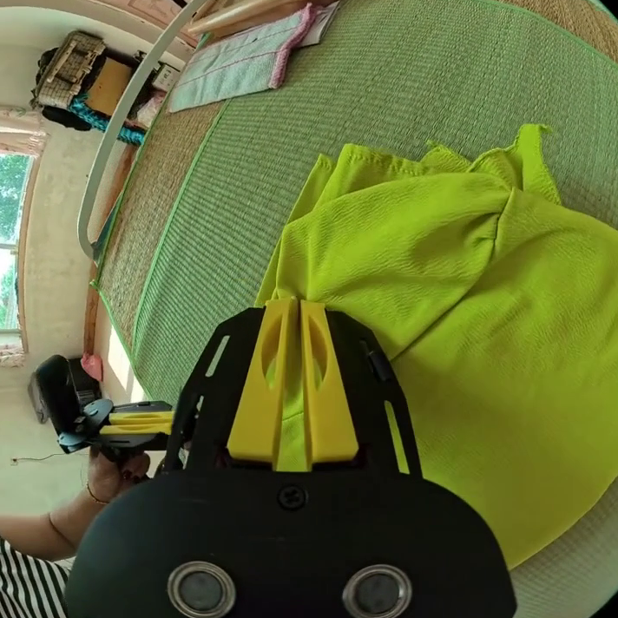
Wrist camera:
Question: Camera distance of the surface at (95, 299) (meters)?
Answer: 2.223 metres

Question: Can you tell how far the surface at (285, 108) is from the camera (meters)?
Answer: 0.209 metres

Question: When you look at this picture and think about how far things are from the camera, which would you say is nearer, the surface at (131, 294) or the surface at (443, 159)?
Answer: The surface at (443, 159)

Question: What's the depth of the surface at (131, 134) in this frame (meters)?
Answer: 1.140 metres

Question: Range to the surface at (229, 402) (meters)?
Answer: 0.070 metres

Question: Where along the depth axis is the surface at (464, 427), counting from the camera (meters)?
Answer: 0.133 metres

